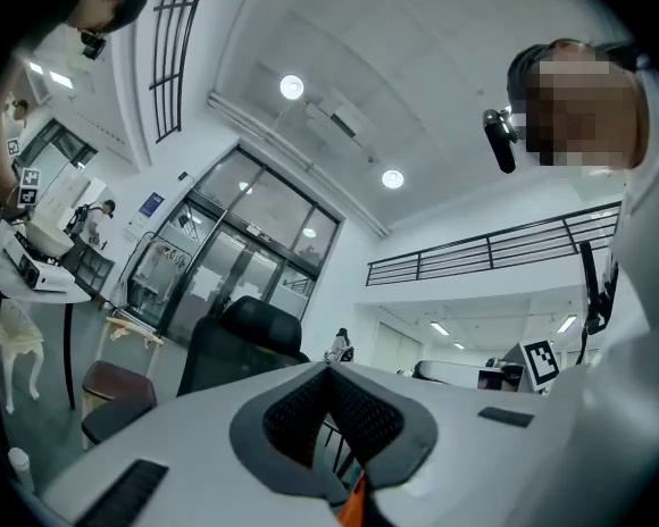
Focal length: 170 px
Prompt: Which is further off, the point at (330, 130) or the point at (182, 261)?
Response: point at (330, 130)

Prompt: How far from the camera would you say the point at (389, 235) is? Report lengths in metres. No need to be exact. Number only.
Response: 5.3

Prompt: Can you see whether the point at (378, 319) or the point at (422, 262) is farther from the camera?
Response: point at (378, 319)

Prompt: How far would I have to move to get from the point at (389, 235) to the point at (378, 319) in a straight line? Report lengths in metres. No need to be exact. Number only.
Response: 2.7

